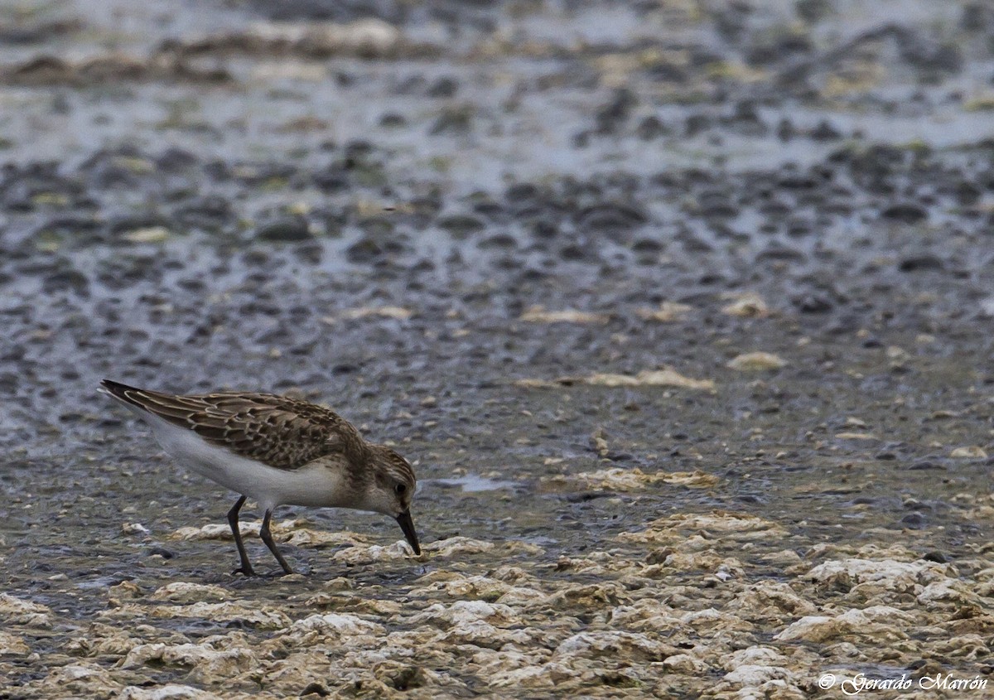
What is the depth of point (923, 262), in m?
12.891
